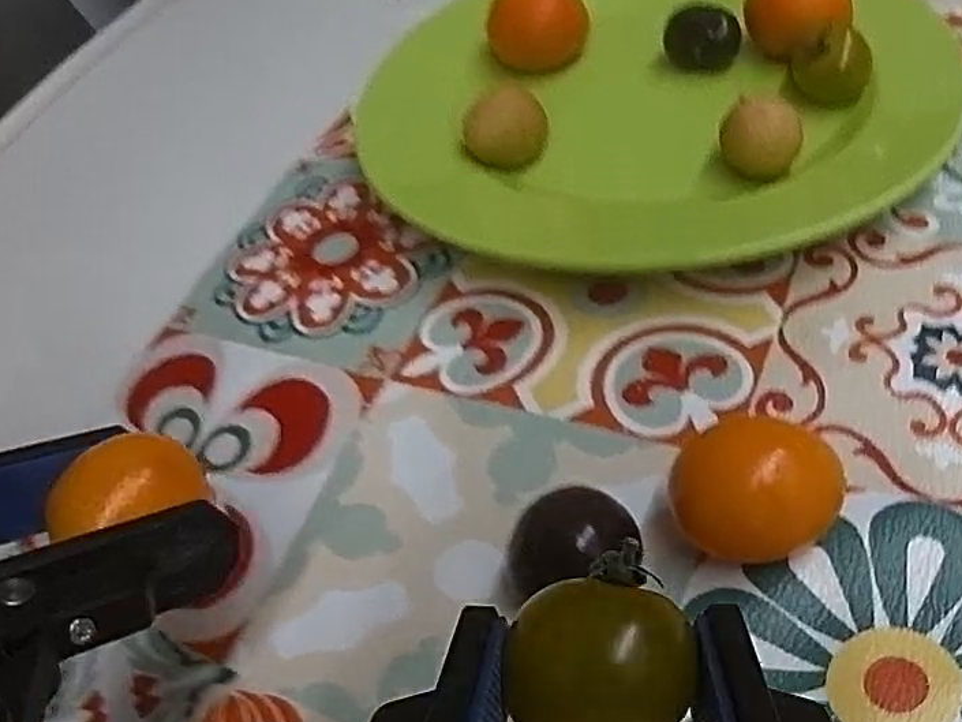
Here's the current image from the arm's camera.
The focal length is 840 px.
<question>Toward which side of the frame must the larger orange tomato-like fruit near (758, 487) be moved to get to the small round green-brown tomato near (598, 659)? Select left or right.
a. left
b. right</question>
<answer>a</answer>
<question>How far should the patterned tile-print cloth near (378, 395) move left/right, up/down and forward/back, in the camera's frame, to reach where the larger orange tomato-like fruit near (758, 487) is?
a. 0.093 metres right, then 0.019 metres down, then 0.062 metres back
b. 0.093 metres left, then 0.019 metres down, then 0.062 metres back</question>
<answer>a</answer>
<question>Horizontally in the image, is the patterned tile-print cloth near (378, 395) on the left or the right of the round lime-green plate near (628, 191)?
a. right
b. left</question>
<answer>b</answer>
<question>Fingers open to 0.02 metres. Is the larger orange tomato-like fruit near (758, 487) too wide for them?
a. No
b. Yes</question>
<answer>b</answer>
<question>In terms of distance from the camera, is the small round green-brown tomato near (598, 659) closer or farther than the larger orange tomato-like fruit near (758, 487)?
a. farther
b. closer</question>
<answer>b</answer>
